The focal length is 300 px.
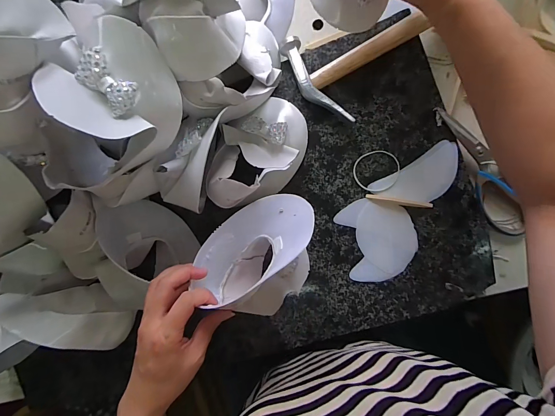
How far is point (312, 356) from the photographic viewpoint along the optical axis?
40.9 cm

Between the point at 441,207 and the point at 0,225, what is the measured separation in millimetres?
511

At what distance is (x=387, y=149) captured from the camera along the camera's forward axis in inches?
15.55

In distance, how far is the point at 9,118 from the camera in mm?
244

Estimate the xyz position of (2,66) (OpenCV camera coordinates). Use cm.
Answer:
(-20.8, -10.7, 22.8)

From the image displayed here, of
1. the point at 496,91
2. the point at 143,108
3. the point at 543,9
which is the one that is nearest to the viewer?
the point at 496,91

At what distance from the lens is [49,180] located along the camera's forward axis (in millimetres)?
275

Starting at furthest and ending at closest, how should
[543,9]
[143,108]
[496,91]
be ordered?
[543,9] > [143,108] > [496,91]

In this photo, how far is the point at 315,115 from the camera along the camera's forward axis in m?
0.410

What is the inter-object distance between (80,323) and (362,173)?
0.421m

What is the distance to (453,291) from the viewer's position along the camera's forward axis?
1.263 feet

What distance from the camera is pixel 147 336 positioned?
0.963 ft

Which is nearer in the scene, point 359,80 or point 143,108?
point 143,108

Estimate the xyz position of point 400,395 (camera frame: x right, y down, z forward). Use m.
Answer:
(0.109, 0.166, 0.267)

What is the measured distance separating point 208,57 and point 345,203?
0.788ft

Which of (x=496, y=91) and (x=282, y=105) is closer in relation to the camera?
(x=496, y=91)

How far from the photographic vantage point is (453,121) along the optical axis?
0.380 m

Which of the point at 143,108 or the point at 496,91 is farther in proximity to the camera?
the point at 143,108

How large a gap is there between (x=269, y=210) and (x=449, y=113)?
26.8 cm

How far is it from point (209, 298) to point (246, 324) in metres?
0.132

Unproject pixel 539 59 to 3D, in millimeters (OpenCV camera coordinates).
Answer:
(202, -114, 232)

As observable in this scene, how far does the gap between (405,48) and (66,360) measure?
27.05 inches

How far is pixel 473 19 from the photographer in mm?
241
